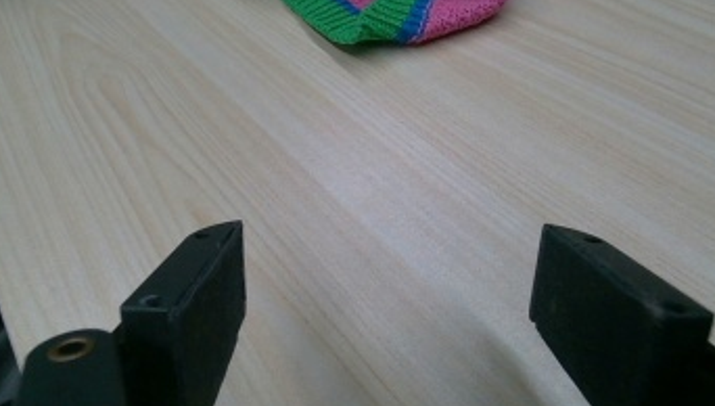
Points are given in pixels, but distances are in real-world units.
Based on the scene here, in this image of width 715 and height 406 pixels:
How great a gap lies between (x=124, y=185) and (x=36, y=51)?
0.122 m

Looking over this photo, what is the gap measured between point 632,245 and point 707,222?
2.3 cm

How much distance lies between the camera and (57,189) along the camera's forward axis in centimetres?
16.9

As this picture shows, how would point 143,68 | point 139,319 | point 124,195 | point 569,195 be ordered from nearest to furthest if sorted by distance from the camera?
point 139,319 < point 569,195 < point 124,195 < point 143,68

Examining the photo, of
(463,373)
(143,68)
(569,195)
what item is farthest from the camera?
(143,68)

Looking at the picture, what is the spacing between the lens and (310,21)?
0.681ft

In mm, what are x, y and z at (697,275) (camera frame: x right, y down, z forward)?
(90, 19, 122)

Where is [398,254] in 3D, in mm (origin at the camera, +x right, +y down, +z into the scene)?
(12, 15, 136)

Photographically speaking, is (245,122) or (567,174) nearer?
(567,174)

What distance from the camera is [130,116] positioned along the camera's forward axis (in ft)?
0.618

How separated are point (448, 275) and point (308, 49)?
0.400ft

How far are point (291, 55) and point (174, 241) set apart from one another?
0.098 m

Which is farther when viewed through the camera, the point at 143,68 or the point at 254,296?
the point at 143,68

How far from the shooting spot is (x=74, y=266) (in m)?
0.147

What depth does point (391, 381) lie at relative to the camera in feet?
0.376

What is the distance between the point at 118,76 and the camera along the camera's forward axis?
8.13 inches

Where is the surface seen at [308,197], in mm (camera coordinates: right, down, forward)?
(-17, -2, 153)

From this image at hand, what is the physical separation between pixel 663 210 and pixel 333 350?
0.104 metres

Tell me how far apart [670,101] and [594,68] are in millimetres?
28

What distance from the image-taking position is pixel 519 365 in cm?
11.3

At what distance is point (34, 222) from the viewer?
16.1cm

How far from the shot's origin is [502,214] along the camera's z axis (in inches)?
5.50

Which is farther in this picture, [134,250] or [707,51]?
[707,51]
